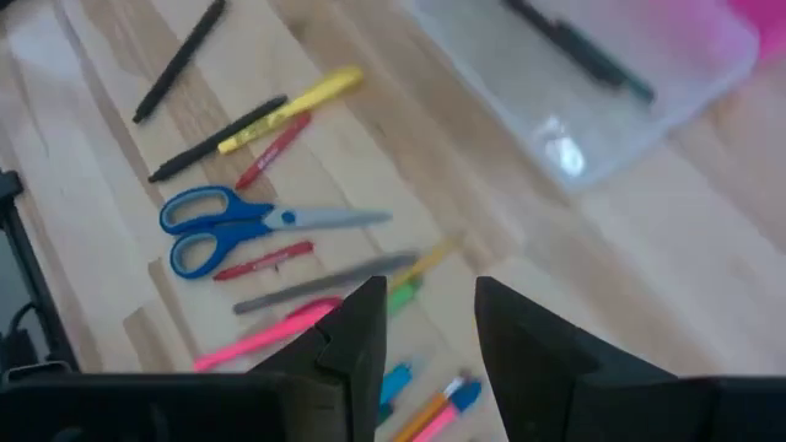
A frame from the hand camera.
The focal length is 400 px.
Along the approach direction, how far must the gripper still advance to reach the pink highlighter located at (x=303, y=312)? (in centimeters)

15.8

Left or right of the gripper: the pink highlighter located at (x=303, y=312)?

left

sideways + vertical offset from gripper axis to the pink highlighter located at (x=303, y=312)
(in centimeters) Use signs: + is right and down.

(-7.7, 11.0)

